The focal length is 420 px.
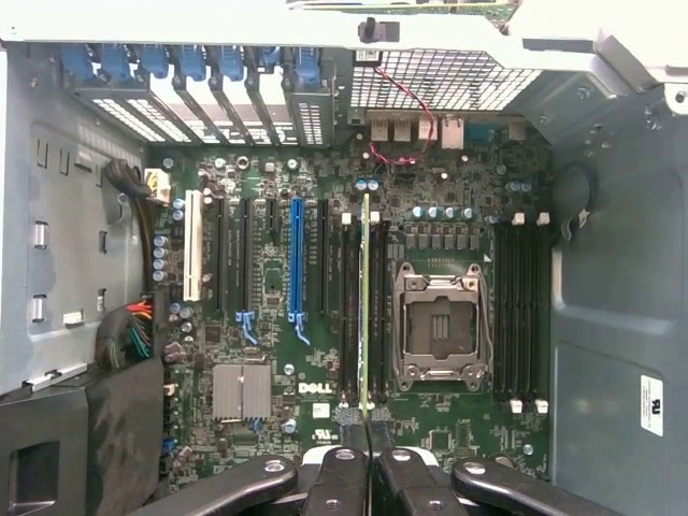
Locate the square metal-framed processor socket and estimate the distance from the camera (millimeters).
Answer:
(441,323), 340 millimeters

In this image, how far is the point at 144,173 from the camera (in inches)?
13.27

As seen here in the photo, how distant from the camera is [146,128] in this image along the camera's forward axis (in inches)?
11.77

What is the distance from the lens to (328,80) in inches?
9.24

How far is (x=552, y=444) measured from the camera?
0.338 m

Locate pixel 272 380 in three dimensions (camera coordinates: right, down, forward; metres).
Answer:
(-0.056, 0.094, 0.338)

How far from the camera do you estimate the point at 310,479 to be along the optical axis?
0.103 meters

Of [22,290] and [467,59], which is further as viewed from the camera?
[467,59]

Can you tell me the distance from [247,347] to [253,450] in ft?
0.273

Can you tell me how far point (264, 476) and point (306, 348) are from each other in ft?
0.808

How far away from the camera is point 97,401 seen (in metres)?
0.229

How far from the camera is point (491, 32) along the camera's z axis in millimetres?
198

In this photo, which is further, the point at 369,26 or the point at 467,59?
the point at 467,59

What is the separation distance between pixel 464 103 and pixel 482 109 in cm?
1.7

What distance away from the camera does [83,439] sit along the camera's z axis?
21.9cm

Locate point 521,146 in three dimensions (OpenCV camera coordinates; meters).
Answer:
(0.147, -0.096, 0.347)

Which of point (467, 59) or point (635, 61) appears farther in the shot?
point (467, 59)

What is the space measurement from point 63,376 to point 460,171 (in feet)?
1.011
